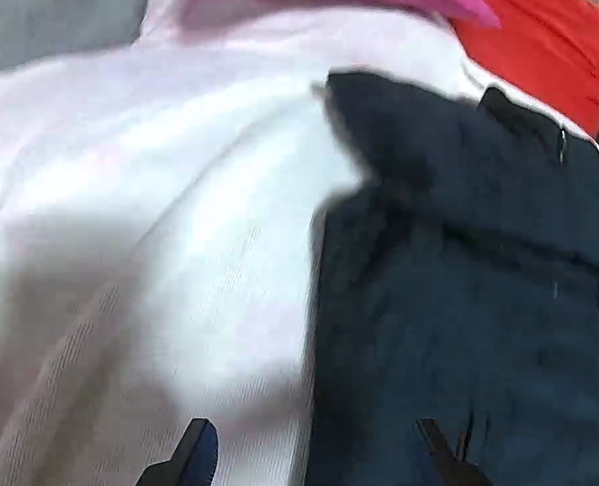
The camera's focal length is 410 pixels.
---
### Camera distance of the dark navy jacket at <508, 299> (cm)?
21.5 cm

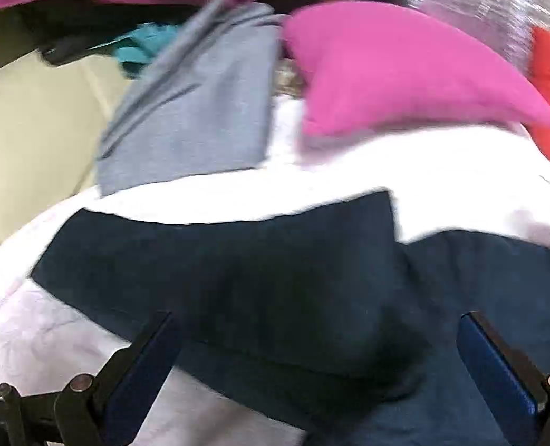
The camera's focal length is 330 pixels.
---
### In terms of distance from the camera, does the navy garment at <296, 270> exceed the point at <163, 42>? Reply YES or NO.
NO

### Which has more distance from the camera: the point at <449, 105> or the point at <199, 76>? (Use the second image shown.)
the point at <199, 76>

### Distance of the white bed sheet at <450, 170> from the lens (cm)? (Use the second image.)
38.0 cm

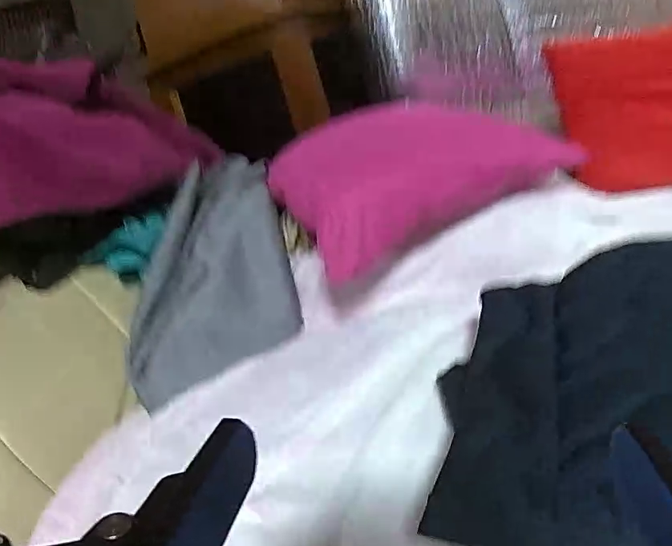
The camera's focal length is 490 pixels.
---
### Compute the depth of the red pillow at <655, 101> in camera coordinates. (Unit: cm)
72.9 cm

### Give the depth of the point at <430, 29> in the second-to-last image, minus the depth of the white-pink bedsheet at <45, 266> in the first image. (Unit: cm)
19.2 cm

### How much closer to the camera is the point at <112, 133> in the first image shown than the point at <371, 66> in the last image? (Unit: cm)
80.0 cm

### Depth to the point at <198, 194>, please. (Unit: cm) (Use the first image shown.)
22.1 cm

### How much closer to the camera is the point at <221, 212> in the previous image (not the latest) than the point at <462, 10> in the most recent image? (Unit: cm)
56.4 cm

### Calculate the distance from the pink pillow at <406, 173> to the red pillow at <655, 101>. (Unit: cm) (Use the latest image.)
54.4 cm

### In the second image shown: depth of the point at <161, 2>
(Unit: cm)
40.3 cm

